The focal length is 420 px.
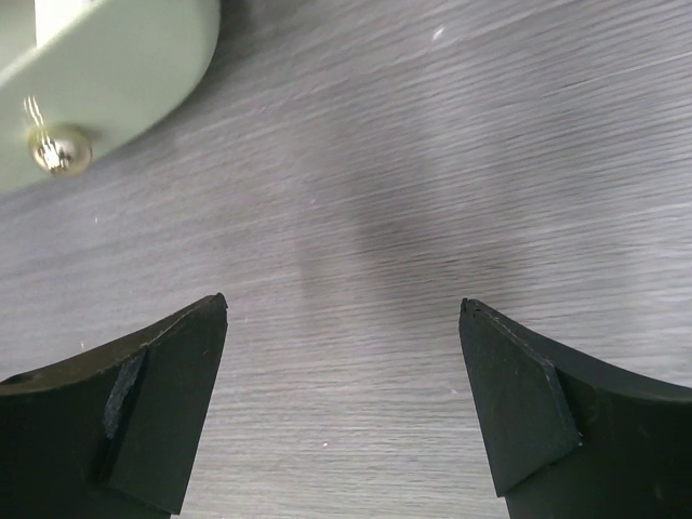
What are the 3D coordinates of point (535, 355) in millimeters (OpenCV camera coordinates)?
(42, 21, 93)

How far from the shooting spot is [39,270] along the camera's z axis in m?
0.28

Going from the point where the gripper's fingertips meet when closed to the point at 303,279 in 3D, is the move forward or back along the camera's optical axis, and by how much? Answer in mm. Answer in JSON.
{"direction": "forward", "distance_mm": 64}

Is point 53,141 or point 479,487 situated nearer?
point 53,141

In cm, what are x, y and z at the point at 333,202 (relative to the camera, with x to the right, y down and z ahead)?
(-0.7, -2.7, 20.2)

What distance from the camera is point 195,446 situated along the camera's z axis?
0.12 metres

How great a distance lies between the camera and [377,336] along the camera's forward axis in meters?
0.20

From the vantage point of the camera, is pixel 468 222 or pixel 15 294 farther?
pixel 15 294

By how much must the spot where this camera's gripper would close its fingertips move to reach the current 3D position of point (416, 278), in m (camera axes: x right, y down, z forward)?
(0.034, -0.009, 0.043)

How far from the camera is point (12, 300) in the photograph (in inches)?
11.60

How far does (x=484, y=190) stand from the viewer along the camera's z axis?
178 millimetres

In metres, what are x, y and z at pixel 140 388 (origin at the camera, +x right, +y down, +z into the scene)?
(-0.045, 0.028, 0.090)

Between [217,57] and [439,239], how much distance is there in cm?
14.4

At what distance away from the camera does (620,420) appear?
0.06m

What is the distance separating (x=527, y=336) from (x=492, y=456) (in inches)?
1.49

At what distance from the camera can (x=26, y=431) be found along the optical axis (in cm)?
5.9

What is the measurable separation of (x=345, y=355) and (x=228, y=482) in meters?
0.12

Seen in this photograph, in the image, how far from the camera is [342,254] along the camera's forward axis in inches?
8.03

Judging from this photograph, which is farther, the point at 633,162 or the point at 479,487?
the point at 479,487

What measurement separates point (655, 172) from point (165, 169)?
0.23 m

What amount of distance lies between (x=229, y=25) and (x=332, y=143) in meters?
0.08

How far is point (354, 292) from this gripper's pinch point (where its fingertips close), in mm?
55

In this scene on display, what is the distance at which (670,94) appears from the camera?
0.498 feet

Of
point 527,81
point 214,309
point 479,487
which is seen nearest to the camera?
point 214,309

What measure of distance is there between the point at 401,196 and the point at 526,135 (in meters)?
0.06

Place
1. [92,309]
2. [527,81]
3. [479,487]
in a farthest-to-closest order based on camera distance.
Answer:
[92,309] > [479,487] > [527,81]

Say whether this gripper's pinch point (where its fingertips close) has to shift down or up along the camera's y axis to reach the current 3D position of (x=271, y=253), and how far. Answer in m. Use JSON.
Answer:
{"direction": "up", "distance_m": 0.021}
